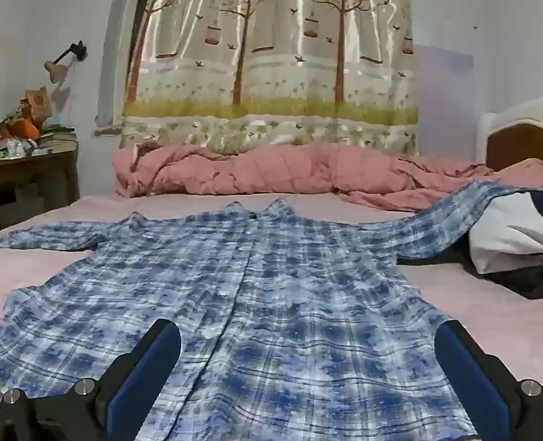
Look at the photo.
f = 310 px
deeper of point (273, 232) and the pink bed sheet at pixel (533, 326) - point (273, 232)
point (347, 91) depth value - 141 cm
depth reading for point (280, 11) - 129 cm
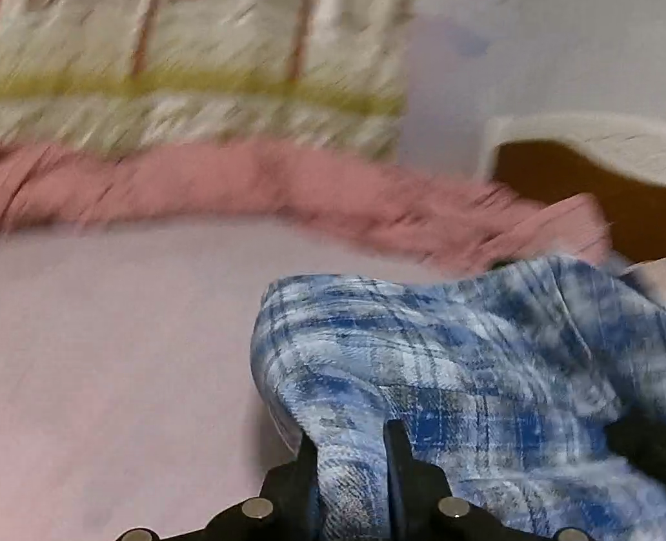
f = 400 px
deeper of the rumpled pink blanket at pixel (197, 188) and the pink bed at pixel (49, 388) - the rumpled pink blanket
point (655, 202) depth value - 88 cm
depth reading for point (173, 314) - 50 cm
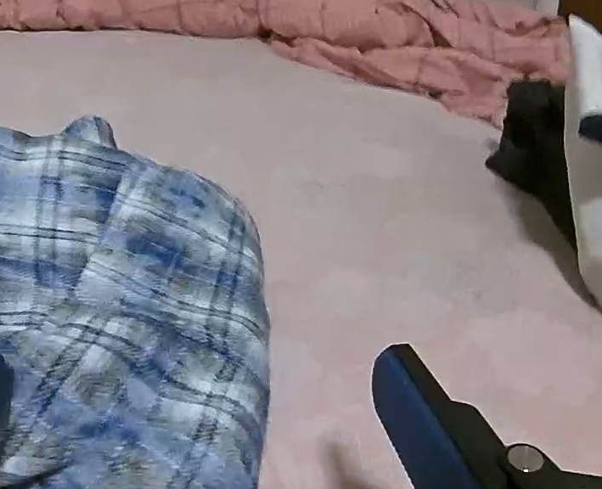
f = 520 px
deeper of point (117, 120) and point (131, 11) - point (131, 11)
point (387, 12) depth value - 83 cm
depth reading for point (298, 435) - 19 cm
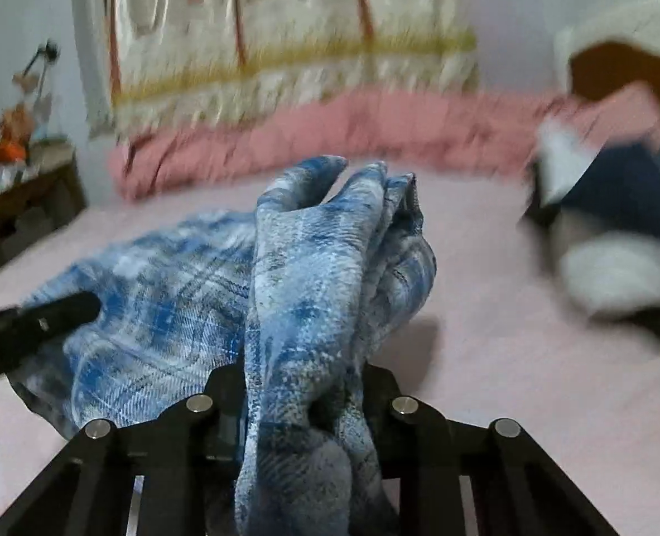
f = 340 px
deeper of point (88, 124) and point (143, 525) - point (88, 124)
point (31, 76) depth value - 101 cm
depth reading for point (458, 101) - 85 cm
